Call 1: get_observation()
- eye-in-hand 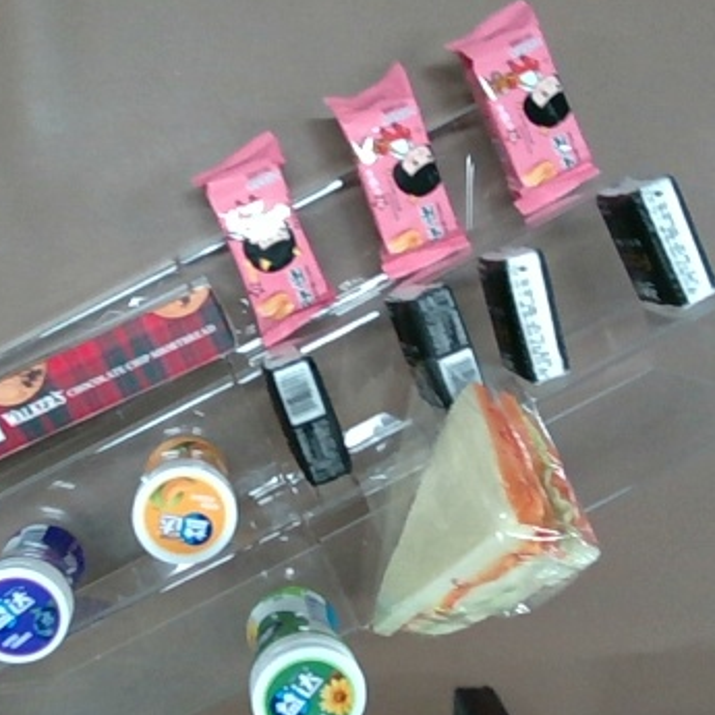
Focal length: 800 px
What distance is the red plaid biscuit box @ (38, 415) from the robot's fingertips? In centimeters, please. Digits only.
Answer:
34.0
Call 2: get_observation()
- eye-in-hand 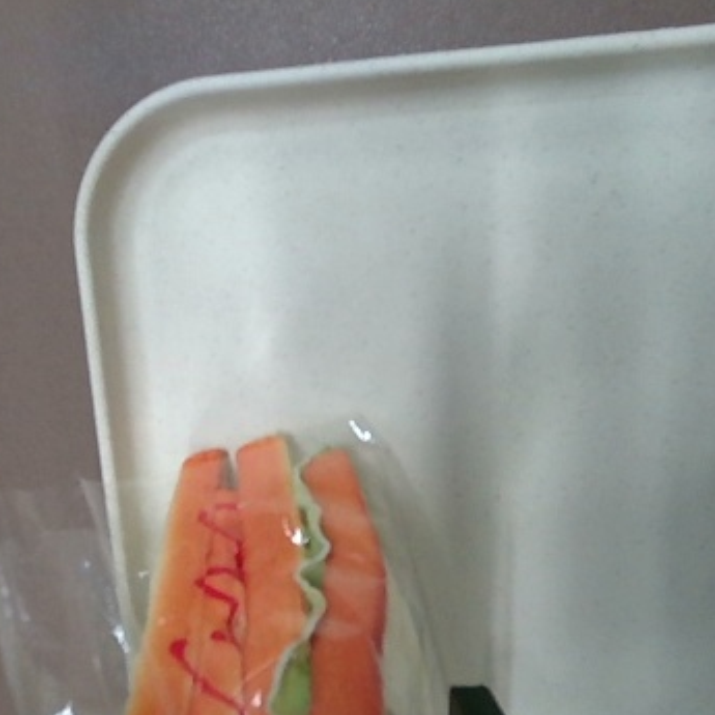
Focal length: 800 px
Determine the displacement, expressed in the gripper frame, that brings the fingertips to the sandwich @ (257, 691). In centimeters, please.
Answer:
right: 0.7; up: 0.9; back: 1.7
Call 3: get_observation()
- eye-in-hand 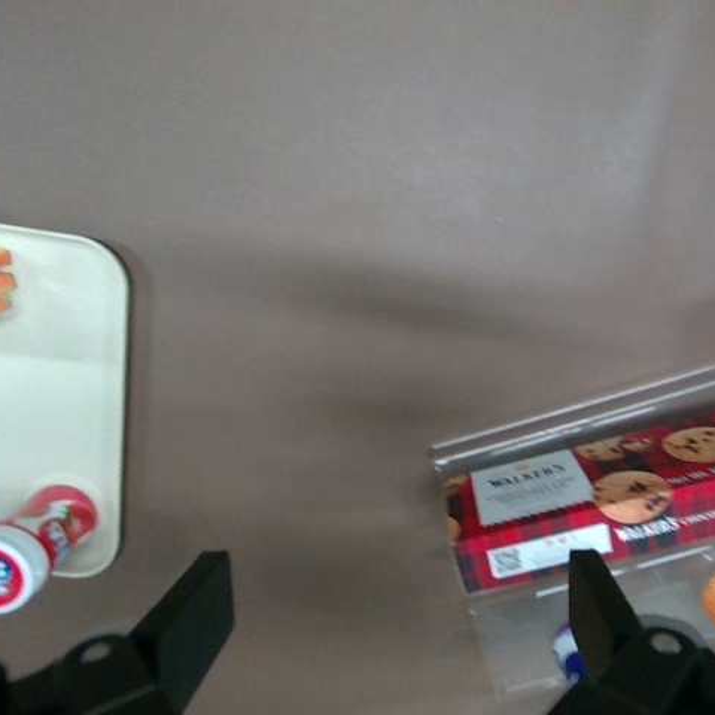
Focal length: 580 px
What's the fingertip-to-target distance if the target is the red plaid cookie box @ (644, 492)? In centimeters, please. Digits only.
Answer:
22.9
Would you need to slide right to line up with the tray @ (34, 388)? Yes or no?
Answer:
no
